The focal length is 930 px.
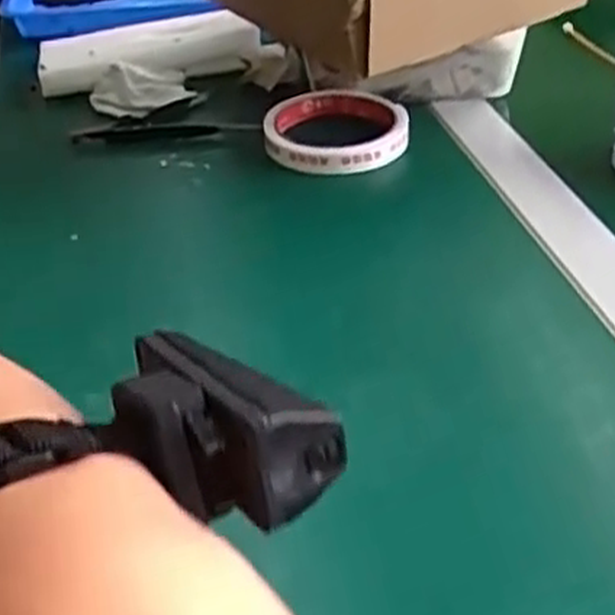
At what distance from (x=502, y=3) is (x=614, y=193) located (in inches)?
5.49

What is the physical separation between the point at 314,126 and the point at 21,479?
0.45 m

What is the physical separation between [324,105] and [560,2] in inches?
6.52

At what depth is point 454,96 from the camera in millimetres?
634

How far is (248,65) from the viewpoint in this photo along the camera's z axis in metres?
0.67

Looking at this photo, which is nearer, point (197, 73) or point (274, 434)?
point (274, 434)

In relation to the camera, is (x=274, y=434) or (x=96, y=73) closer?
(x=274, y=434)

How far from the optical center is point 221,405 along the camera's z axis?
0.775 feet

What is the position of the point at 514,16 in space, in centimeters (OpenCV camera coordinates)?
(12.5, -17.6, 55.4)

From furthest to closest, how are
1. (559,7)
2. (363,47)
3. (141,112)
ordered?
(141,112) > (559,7) > (363,47)

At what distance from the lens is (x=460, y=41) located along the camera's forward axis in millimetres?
548

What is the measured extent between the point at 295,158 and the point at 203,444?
35.3 cm

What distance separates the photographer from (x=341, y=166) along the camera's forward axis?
0.56 meters

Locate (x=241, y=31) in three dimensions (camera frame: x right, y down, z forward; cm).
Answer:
(-4.8, -20.2, 67.2)

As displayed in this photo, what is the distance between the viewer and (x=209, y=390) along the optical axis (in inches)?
9.48

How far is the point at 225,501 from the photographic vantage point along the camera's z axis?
0.24m

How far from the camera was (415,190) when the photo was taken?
1.858ft

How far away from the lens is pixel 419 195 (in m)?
0.56

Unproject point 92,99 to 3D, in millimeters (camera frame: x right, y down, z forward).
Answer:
(-150, -145, 645)

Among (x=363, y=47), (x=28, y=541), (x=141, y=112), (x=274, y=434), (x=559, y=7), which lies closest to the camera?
(x=28, y=541)

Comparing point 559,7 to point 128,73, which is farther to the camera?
point 128,73
